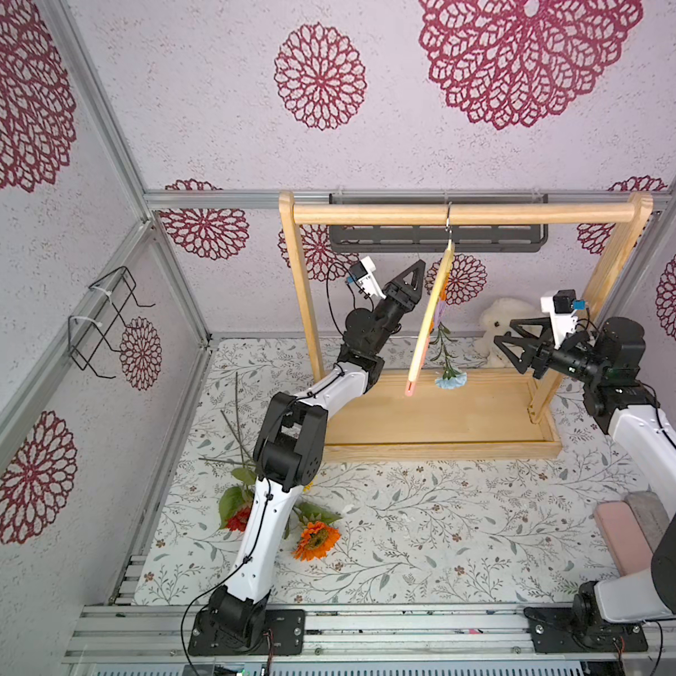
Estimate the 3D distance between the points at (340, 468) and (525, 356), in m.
0.49
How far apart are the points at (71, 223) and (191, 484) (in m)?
0.57
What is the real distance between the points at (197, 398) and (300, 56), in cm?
81.4
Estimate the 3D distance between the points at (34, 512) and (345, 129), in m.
0.89
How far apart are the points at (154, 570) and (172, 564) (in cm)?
3.3
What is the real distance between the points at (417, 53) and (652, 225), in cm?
66.9
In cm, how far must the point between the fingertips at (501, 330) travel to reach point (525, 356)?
8.0
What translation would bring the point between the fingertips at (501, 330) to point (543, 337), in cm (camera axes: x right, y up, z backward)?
5.2, -1.9, 6.6
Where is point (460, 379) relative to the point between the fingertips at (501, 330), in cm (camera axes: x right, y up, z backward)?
-4.3, -9.4, -17.9
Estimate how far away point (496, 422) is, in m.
1.05
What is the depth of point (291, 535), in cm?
87.1
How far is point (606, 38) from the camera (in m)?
0.74
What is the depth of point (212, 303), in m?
1.19
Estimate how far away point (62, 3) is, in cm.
69.3
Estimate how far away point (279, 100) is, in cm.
80.8
